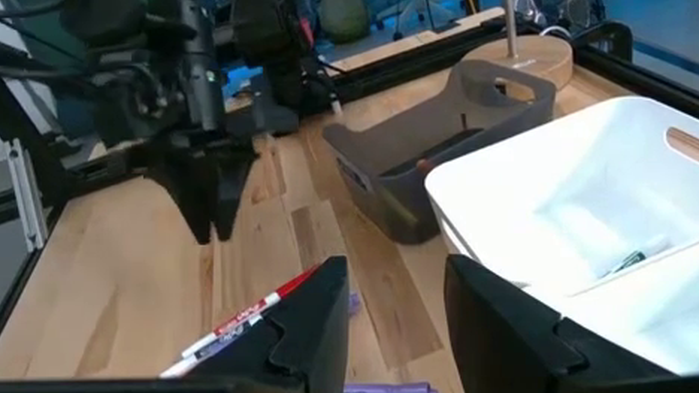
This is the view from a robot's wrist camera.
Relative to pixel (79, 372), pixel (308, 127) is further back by 10.4 inches.
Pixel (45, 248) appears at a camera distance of 23.9 inches.
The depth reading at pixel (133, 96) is 13.7 inches.
